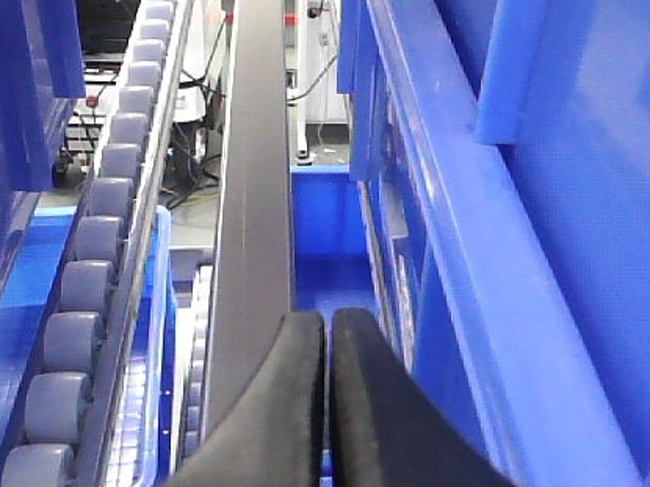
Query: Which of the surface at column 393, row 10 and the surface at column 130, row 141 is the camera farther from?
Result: The surface at column 130, row 141
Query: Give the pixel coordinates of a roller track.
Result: column 107, row 248
